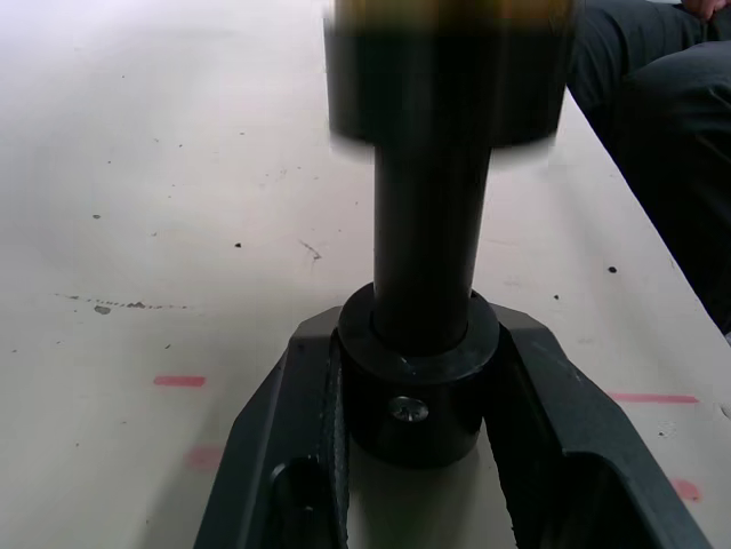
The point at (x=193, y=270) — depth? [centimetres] Approximately 13 cm.
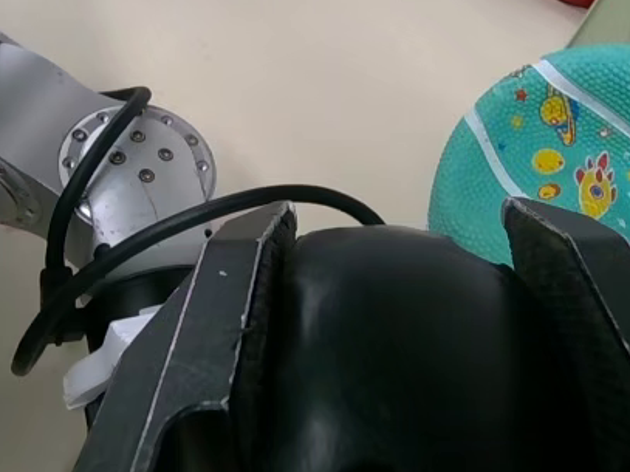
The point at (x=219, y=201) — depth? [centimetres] Approximately 19 cm.
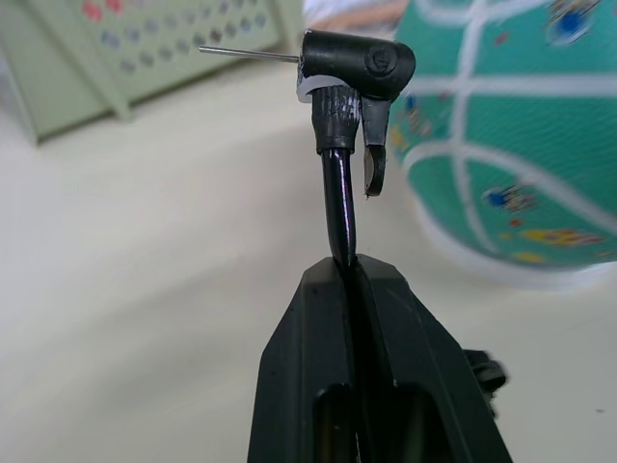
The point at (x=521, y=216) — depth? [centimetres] Approximately 13 cm.
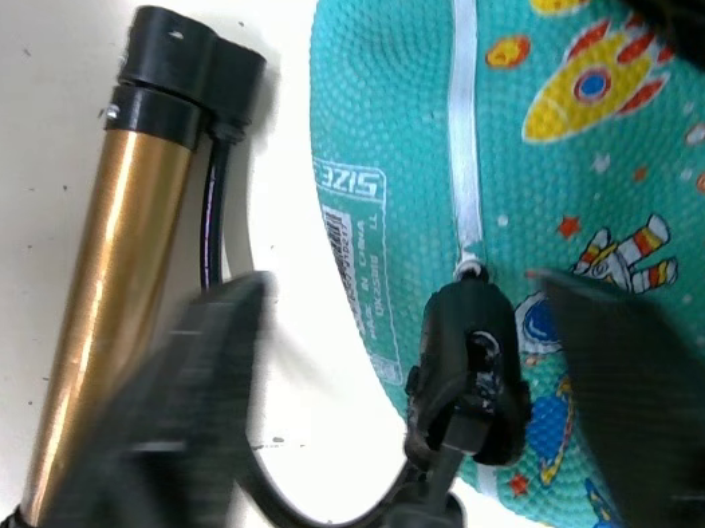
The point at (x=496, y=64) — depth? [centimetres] Approximately 10 cm.
